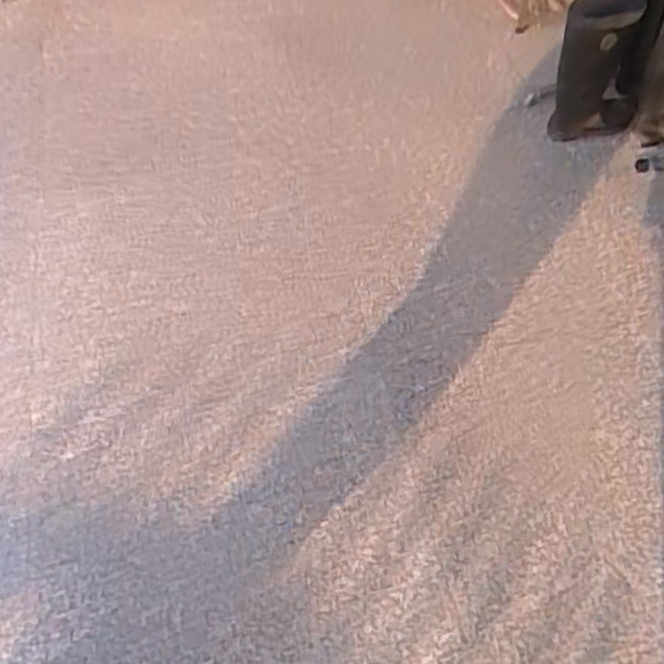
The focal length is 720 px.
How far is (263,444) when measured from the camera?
1231 mm

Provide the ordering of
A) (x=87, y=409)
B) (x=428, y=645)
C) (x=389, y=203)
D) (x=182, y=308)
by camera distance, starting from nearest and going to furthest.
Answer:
(x=428, y=645), (x=87, y=409), (x=182, y=308), (x=389, y=203)

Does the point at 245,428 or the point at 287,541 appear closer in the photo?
the point at 287,541

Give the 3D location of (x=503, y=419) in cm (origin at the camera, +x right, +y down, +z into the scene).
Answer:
(30.5, 15.5, 127.1)

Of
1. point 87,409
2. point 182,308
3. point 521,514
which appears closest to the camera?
point 521,514

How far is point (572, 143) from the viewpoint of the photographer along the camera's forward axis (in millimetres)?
1740

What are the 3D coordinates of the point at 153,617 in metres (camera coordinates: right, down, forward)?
(-0.256, 0.411, 1.062)

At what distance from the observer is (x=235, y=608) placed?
107.1cm

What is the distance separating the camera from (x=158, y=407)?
1275mm

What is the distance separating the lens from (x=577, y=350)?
1376mm

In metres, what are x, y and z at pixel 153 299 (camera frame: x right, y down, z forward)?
(-0.349, -0.064, 1.431)

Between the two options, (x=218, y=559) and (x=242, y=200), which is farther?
(x=242, y=200)

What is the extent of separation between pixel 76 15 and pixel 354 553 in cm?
173.4

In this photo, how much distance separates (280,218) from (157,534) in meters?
0.735

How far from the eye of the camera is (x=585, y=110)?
1.683 meters

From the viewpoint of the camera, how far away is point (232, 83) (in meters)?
1.876

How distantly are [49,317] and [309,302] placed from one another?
50.0cm

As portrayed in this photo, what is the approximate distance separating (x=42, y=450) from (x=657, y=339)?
114.6cm

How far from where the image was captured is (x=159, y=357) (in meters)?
1.347

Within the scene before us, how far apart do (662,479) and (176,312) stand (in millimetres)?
931

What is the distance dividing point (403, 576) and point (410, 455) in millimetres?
207

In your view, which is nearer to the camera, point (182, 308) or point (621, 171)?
point (182, 308)

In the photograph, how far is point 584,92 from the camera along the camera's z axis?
1.640 meters
